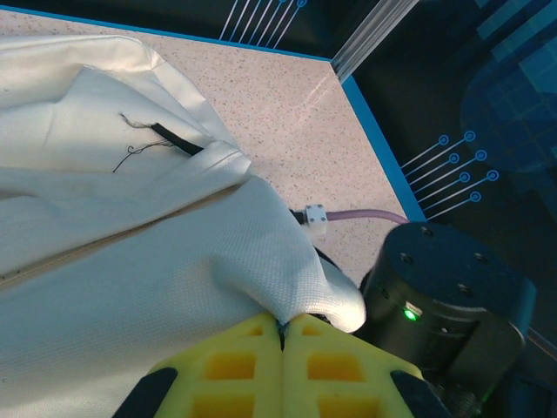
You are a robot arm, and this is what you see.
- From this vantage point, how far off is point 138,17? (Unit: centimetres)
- 46.9 centimetres
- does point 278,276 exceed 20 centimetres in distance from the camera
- No
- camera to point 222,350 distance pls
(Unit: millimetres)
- 71 millimetres
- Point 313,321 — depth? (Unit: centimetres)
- 8.3 centimetres
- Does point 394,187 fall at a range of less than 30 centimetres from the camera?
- No
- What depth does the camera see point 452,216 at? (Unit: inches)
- 23.2 inches
